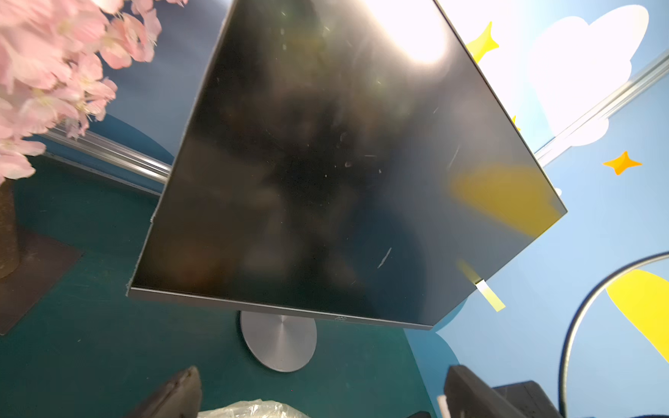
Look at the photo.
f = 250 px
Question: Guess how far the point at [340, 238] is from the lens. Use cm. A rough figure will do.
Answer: Roughly 31cm

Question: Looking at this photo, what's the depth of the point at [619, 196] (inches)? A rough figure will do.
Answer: Roughly 25in

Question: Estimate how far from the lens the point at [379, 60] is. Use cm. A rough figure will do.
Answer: Roughly 21cm

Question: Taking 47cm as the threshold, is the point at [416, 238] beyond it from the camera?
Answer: No

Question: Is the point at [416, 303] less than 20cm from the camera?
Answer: No

